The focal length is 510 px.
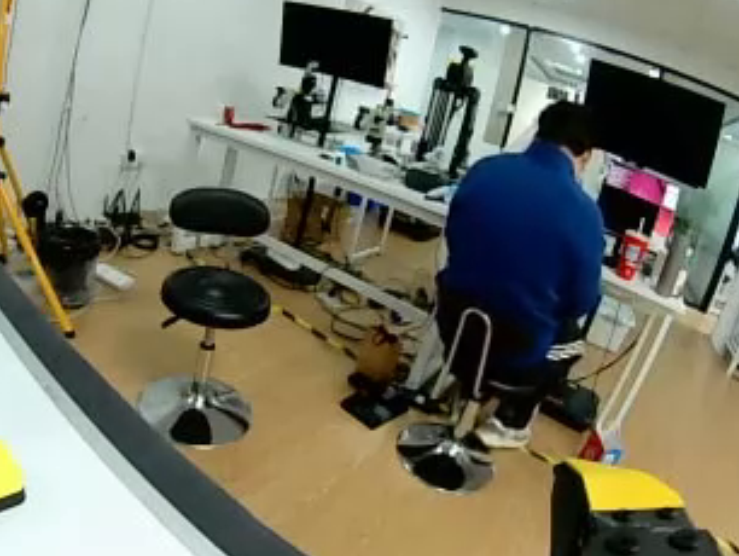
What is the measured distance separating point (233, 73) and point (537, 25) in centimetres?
373.3

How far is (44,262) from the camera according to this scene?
166.3 cm

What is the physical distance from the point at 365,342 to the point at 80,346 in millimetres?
1109

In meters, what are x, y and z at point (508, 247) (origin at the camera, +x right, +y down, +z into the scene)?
(0.366, -0.074, 1.302)

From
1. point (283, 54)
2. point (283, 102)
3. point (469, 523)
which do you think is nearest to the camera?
point (469, 523)

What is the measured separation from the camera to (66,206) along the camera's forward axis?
2494mm

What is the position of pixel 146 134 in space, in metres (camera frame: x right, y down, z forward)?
(-1.341, -0.880, 2.799)

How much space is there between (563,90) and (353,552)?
17.451 ft

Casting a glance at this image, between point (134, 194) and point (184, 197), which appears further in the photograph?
point (134, 194)

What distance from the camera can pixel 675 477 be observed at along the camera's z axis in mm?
1890

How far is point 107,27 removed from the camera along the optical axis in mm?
2260

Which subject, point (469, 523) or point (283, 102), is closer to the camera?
point (469, 523)

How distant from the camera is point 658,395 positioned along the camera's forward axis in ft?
8.674

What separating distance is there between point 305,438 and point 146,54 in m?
2.326

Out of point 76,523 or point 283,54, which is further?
point 283,54

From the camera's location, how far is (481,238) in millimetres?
1356

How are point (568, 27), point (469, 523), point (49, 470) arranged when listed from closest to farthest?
point (49, 470), point (469, 523), point (568, 27)

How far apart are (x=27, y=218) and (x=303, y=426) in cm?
144.7

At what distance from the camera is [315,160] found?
2.079 metres

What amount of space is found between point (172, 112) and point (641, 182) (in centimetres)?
266.2

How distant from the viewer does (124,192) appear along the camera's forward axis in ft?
9.234

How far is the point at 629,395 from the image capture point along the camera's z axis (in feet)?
5.271

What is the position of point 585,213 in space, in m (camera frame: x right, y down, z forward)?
(0.562, -0.153, 1.221)
